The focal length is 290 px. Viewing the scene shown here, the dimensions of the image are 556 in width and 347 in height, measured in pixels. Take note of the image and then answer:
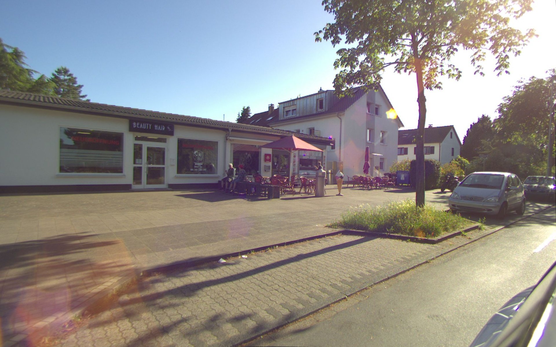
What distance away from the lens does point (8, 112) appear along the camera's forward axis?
10.4 m

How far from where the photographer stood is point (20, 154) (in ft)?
34.9

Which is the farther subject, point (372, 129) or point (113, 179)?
point (372, 129)

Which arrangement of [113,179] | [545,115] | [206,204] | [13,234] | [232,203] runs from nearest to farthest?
[13,234], [206,204], [232,203], [113,179], [545,115]

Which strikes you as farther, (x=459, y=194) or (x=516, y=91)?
(x=516, y=91)

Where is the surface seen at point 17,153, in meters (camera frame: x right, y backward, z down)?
(-9.45, -10.59, -0.57)

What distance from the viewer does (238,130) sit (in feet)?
53.3

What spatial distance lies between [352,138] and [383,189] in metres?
9.13

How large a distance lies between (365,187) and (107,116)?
52.2 feet

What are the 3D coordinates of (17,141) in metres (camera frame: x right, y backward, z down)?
(-9.46, -10.59, -1.01)

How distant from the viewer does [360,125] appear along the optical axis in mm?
27650

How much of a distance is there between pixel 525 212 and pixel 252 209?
10.6 m

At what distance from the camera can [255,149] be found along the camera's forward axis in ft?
61.7

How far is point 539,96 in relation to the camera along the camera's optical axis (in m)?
21.0

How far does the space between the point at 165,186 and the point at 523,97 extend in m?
26.6

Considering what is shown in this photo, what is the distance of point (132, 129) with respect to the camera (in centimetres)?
1290

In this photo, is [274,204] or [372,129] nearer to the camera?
[274,204]

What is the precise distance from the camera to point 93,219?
704 centimetres

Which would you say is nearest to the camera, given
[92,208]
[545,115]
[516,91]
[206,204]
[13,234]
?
[13,234]

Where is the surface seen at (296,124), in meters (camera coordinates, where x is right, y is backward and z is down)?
(2.47, -31.25, -4.77)

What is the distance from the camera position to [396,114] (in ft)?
104

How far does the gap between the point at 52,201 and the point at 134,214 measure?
3690 mm

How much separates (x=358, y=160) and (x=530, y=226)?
19.3m
